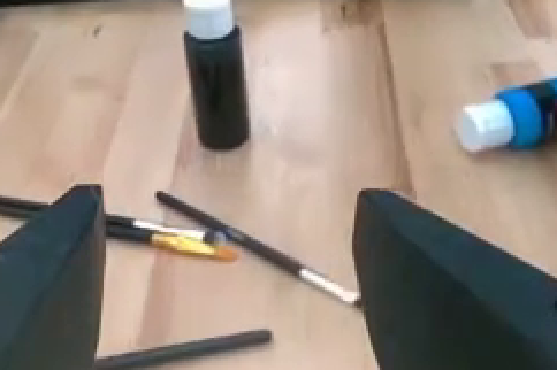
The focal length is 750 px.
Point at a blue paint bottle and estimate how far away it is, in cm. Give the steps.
Location: (537, 113)
Endpoints: (524, 85), (538, 145)
Size in the image = √((538 − 524)² + (145 − 85)²) = 62 px
Actual size ≈ 3.4 cm
Distance from the camera = focal length × actual size / size in the image = 750 × 3.4 / 62 = 41.1 cm
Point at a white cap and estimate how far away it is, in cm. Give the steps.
Location: (486, 125)
Endpoints: (456, 132), (512, 120)
Size in the image = √((512 − 456)² + (132 − 120)²) = 57 px
Actual size ≈ 3.0 cm
Distance from the camera = focal length × actual size / size in the image = 750 × 3.0 / 57 = 39.5 cm
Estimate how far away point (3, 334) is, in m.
0.06
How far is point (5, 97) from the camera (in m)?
0.55
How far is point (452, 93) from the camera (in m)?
0.48
